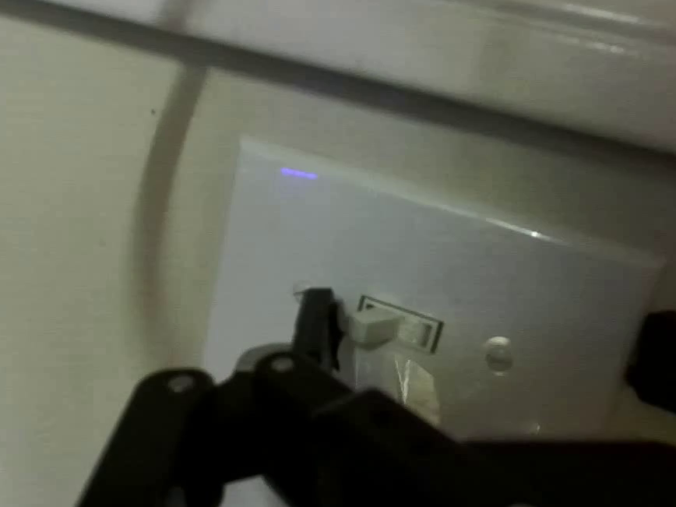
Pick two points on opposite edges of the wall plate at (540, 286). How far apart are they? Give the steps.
Real size ≈ 12.0 cm
Opposite edges: (222, 257), (629, 353)
Size in the image = √((629 - 222)² + (353 - 257)²) = 418 px
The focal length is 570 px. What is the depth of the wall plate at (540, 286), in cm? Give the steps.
Depth = focal length · real size / size in the image = 570 · 12.0 / 418 = 16.4 cm
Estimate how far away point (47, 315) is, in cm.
20.6
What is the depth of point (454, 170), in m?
0.15
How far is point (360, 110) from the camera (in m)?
0.16
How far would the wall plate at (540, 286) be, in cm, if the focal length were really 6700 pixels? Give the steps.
Depth = focal length · real size / size in the image = 6700 · 12.0 / 418 = 192.3 cm
